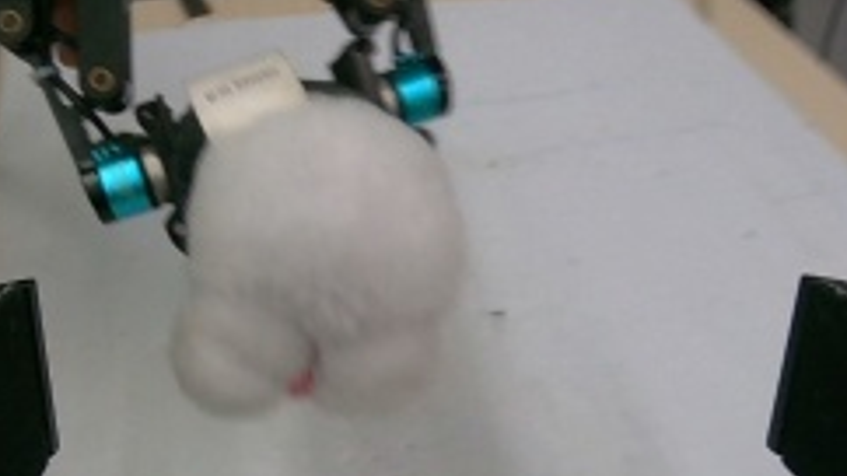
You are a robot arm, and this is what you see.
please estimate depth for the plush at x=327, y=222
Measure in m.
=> roughly 0.108 m
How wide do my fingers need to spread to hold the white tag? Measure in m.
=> roughly 0.017 m
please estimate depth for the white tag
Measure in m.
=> roughly 0.122 m
